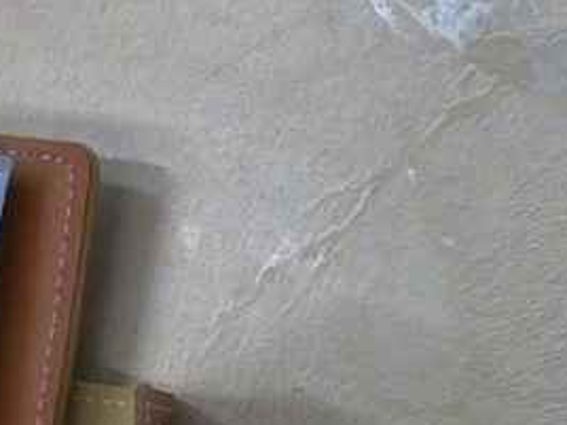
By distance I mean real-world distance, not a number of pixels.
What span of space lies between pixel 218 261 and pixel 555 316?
5.4cm

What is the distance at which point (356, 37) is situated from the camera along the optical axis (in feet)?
0.51

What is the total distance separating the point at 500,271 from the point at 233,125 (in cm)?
5.0

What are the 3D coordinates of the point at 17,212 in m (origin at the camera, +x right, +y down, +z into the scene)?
(-0.045, 0.000, 0.152)

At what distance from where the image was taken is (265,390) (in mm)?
152

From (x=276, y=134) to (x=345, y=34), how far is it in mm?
20

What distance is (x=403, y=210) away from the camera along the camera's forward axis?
0.487 ft

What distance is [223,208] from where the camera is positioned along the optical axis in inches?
6.22

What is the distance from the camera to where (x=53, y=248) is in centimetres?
15.1

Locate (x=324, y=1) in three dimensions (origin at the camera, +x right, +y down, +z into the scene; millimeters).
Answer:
(6, -35, 157)

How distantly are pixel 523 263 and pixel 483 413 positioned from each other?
0.92 inches

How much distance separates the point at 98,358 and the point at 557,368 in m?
0.08

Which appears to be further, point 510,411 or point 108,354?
point 108,354

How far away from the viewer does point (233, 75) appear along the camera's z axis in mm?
160

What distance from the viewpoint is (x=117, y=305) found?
0.16 m

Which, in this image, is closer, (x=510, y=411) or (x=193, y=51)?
(x=510, y=411)

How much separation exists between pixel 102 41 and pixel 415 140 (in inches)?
2.40

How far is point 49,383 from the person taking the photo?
0.15 meters

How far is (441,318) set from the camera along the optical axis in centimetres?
14.5

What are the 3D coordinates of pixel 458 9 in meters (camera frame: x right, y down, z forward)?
(0.026, -0.031, 0.150)
